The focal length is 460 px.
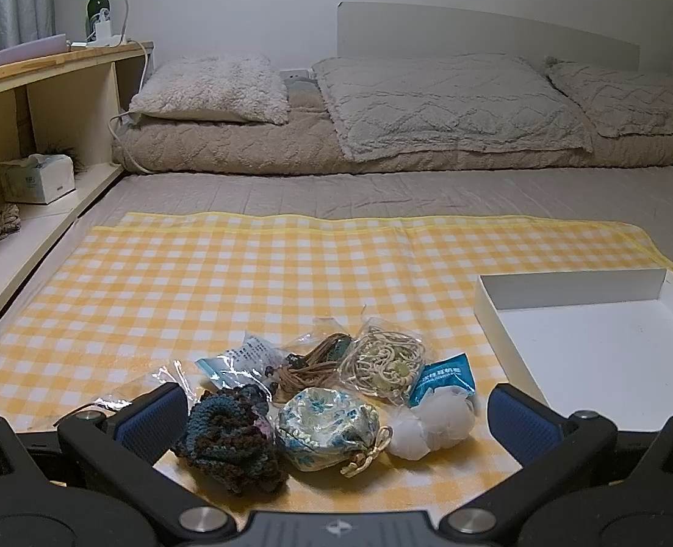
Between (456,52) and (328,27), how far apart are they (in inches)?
15.88

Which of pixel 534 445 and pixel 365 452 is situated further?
pixel 365 452

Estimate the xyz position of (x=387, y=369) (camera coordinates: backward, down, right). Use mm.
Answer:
(-412, 88, 47)

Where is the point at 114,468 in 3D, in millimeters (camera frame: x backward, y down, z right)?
(-72, 36, -41)

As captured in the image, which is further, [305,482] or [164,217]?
[164,217]

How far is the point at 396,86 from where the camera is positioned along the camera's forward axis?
3.511ft

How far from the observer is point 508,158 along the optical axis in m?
1.042

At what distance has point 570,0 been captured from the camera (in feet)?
3.933

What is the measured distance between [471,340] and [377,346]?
12.2cm

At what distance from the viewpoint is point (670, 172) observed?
3.448 ft

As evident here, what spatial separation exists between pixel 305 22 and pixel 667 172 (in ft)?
3.794

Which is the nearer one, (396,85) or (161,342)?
(161,342)

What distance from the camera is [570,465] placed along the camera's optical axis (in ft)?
0.235

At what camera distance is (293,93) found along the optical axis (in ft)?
3.583

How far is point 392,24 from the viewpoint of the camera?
121.0 centimetres

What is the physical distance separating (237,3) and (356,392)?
118.8cm

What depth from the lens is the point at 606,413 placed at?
14.53 inches

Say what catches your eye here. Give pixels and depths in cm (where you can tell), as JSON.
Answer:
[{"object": "pale blue embroidered pouch", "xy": [327, 428], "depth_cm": 31.4}, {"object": "blue packet", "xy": [443, 376]}, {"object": "dark knitted scrunchie", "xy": [229, 437], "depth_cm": 29.2}, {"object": "yellow checked cloth", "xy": [229, 287], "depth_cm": 57.3}, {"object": "empty white tray", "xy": [614, 348], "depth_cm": 45.5}, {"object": "white fluffy ball", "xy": [434, 425], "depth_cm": 33.3}]
